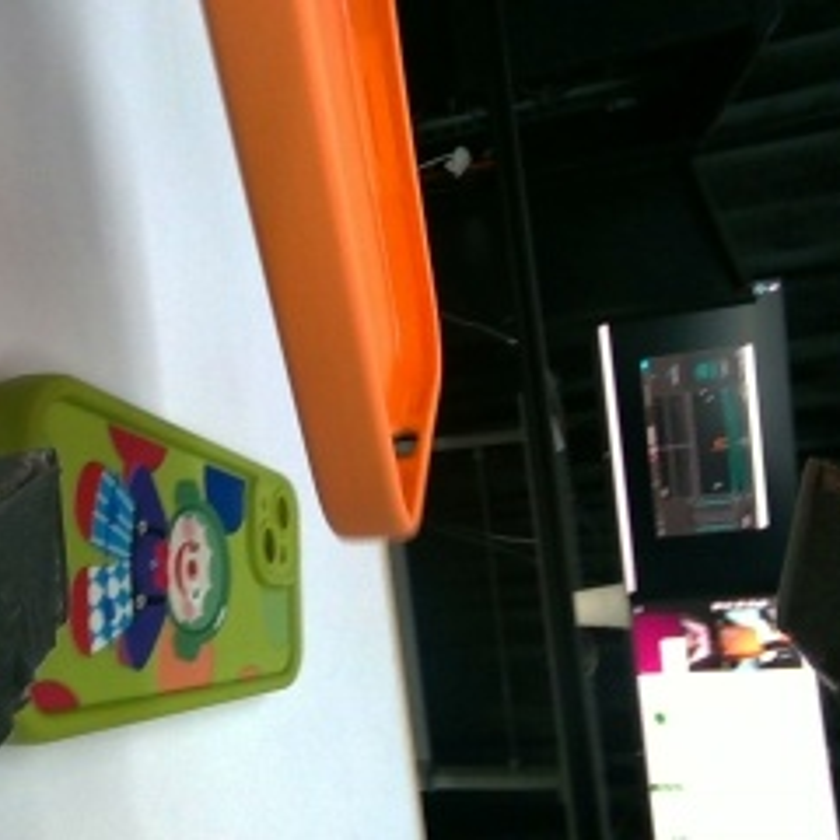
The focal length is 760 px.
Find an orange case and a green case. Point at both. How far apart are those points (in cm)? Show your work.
Orange case: pixel (306, 50), depth ≈ 8.2 cm
Green case: pixel (180, 635), depth ≈ 19.7 cm
Gap across the image ≈ 10.3 cm
Depth gap = 19.7 − 8.2 = 11.5 cm
Total distance = √(gap across the image² + depth gap²) = √(10.3² + 11.5²) = 15.4 cm
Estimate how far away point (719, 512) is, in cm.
116.4
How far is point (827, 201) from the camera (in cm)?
130.3
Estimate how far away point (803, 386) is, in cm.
133.7
